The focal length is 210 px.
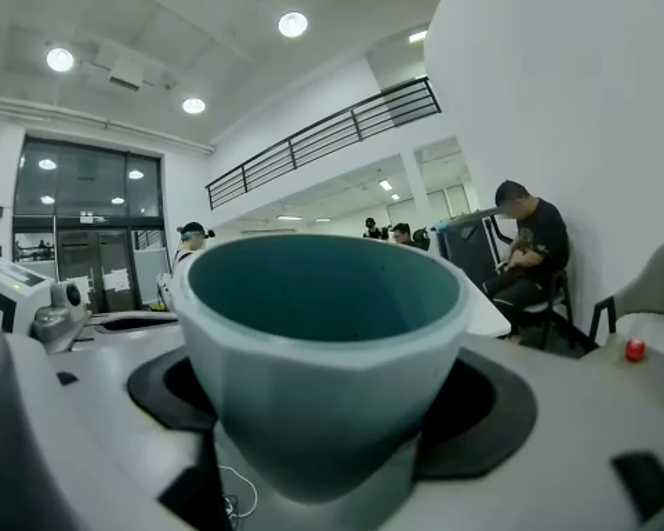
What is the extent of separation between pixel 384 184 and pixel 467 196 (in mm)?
3817

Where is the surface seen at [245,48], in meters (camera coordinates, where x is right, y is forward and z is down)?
(-1.904, 2.834, -4.671)

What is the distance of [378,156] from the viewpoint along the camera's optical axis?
10.663 feet

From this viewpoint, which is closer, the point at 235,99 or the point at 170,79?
the point at 170,79

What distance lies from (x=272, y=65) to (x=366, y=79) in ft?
8.109

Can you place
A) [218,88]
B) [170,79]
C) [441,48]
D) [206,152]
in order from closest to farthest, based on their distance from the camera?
[441,48] < [170,79] < [218,88] < [206,152]

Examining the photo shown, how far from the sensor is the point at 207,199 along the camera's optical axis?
5.491m

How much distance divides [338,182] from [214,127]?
433.2cm

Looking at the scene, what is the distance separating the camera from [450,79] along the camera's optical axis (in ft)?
5.890

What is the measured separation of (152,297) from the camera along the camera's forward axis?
4.216 metres

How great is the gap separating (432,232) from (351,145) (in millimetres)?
2174

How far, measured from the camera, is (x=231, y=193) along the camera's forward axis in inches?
201.22

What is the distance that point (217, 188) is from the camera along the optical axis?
532.7 centimetres

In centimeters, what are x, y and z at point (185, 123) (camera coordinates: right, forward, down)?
(-431.8, 436.6, -401.0)

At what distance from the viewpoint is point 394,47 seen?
3.278 meters

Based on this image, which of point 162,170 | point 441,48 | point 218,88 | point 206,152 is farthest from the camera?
point 206,152

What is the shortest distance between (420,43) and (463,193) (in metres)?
4.978

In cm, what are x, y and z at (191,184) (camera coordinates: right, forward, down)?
(-410.6, 497.8, -224.1)

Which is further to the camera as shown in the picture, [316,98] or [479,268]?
[316,98]

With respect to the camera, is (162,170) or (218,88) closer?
(218,88)

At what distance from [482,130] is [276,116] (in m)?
4.481

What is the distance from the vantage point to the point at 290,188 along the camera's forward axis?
4150 mm

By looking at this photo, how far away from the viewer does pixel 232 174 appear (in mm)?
4986
